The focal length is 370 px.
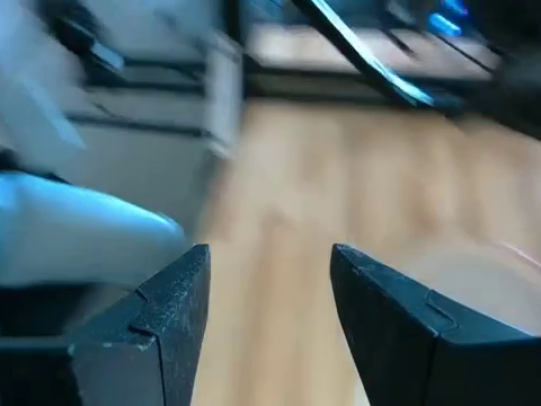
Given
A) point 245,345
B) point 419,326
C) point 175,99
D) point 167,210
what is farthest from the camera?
point 175,99

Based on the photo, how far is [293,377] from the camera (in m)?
0.35

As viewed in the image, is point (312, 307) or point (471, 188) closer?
point (312, 307)

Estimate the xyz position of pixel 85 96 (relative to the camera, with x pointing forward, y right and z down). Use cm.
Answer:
(57.5, -30.0, -17.2)

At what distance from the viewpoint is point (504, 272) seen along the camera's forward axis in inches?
15.90

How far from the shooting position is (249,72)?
56.3cm

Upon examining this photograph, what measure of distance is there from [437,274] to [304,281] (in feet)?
0.46

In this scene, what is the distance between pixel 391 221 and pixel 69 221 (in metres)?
0.35

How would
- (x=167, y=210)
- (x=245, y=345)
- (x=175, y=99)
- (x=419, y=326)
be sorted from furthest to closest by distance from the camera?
(x=175, y=99)
(x=167, y=210)
(x=245, y=345)
(x=419, y=326)

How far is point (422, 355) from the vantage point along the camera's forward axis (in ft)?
0.21

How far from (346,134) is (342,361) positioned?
29.8cm

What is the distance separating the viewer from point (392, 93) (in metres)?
0.53

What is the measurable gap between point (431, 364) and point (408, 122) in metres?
0.52

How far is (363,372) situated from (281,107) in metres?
0.50

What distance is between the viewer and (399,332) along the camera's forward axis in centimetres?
7.2

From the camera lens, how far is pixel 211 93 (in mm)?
496

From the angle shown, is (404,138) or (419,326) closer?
(419,326)

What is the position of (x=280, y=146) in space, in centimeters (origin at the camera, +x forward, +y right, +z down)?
(51.1, 1.2, -7.8)

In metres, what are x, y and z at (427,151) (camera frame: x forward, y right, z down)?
(0.502, 0.207, -0.068)

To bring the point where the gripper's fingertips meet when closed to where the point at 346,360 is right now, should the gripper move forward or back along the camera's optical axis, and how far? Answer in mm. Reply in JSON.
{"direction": "forward", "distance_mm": 248}

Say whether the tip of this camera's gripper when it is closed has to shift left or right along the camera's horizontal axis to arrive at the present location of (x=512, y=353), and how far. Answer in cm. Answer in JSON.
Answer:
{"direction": "right", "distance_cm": 2.7}

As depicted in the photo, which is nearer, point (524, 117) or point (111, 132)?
point (524, 117)

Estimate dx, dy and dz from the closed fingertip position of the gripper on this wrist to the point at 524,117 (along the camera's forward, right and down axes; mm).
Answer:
(140, 162, -74)

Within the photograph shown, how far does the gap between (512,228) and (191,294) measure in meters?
0.46

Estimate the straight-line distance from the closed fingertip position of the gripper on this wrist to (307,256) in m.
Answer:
0.31

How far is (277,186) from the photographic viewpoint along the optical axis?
0.47 m

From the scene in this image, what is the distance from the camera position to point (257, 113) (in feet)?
1.80
